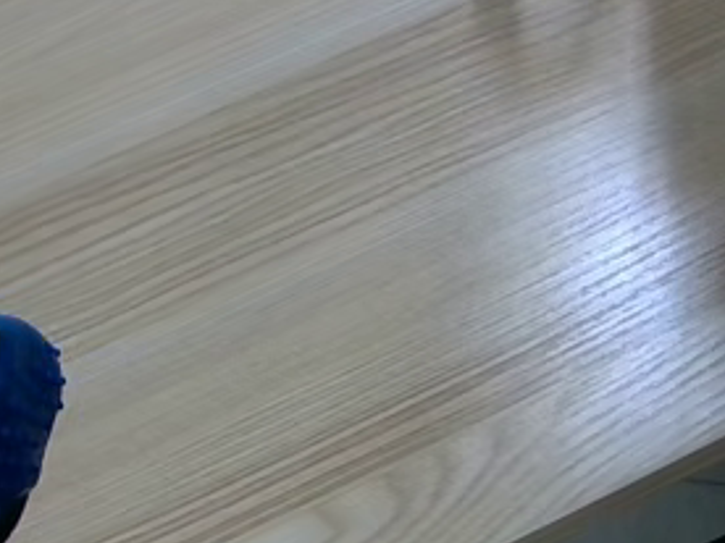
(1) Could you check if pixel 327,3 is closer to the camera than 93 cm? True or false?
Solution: True
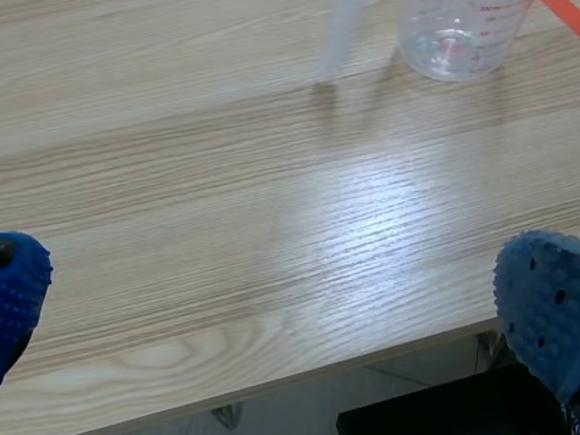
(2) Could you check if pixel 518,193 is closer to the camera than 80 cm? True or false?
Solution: True
